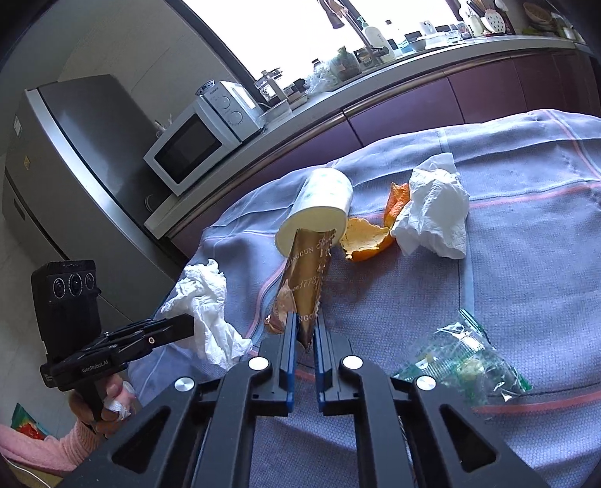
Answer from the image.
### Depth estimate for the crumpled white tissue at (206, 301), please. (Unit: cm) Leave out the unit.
17.2

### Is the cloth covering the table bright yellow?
No, the cloth is mostly a bluish colour.

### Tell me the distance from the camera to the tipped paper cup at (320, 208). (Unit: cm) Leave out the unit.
18.0

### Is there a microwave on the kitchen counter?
Yes, a microwave is sitting on the counter.

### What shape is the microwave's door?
Rectangular

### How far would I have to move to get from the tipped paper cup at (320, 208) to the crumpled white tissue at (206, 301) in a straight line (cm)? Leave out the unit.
11.4

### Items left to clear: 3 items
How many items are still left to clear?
3 items

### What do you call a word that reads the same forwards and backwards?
A word that reads the same in both directions is called a palindrome.

